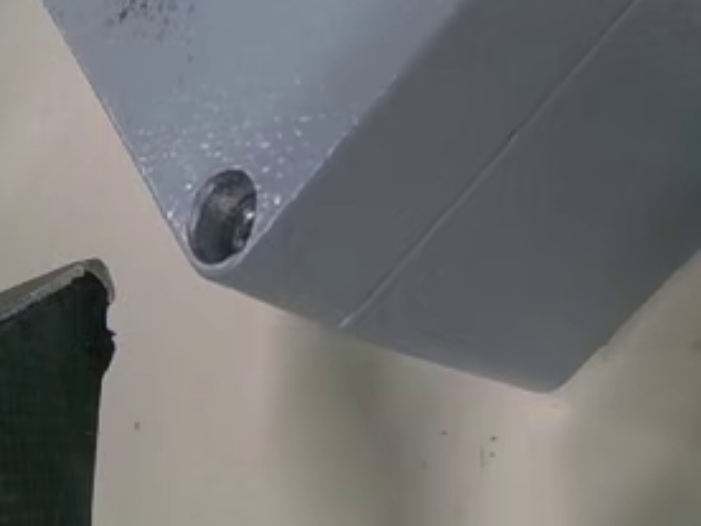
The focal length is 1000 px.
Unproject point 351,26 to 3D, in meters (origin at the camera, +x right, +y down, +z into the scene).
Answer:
(0.000, -0.018, 0.076)

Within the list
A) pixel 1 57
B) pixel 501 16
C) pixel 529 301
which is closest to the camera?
pixel 501 16

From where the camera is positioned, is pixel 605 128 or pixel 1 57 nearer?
pixel 605 128

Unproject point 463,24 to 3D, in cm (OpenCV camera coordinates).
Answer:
(0.8, -1.8, 7.2)

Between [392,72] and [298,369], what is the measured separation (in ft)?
0.235

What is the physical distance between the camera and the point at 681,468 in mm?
106

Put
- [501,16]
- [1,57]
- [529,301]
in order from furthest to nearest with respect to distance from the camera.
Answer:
[1,57] > [529,301] > [501,16]

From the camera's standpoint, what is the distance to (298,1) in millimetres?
81

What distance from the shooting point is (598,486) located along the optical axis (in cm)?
11.1

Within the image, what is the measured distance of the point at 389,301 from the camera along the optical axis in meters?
0.090

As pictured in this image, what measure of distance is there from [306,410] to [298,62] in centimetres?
6.6

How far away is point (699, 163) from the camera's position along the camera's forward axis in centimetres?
9.9

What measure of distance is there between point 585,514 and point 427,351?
0.029 m

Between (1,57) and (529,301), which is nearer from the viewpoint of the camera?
(529,301)

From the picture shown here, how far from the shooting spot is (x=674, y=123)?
92 millimetres

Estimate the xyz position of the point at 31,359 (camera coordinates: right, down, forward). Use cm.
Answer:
(-2.8, 0.8, 8.7)

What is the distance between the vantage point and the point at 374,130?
0.075 m

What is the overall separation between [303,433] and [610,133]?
64mm

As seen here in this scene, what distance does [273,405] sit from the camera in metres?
0.138

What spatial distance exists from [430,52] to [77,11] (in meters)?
0.048

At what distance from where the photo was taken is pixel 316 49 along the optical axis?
0.078 m
